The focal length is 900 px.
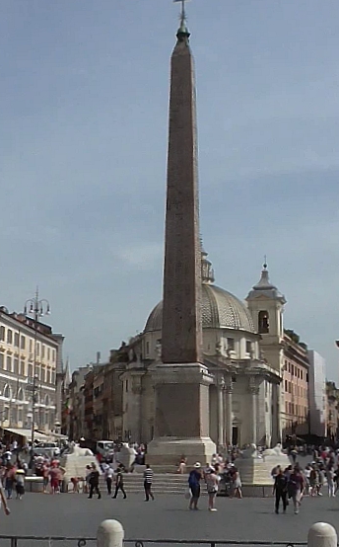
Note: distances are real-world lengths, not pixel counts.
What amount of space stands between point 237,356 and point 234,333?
1.79 metres

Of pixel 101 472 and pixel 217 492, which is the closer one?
pixel 217 492

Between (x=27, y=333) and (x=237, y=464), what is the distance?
33.4 metres

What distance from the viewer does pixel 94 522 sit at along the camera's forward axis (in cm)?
1549

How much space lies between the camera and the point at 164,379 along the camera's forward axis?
25012 mm

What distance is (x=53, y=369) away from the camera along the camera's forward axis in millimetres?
62686

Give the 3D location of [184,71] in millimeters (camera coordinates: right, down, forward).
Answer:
(436, -5757, 25793)

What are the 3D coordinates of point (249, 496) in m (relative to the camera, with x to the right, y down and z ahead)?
(2.07, 5.73, 23.27)

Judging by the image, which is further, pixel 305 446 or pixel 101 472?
pixel 305 446

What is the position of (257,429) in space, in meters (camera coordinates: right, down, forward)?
(6.54, 11.58, 66.95)

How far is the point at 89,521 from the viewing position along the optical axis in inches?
617

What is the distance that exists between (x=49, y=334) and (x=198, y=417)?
1701 inches

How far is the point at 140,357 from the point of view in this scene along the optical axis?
68.6 m

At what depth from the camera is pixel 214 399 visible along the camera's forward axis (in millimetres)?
62490

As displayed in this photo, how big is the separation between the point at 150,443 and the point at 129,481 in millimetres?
1232

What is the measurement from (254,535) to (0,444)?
3339 cm

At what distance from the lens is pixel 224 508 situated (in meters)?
19.1

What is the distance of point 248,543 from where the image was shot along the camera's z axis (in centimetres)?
873

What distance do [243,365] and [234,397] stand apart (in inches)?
98.2

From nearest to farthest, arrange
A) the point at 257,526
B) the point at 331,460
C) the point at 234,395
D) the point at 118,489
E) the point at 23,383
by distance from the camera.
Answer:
the point at 257,526 < the point at 118,489 < the point at 331,460 < the point at 23,383 < the point at 234,395

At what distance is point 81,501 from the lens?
843 inches

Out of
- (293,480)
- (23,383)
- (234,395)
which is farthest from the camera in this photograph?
(234,395)

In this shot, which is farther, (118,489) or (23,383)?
(23,383)
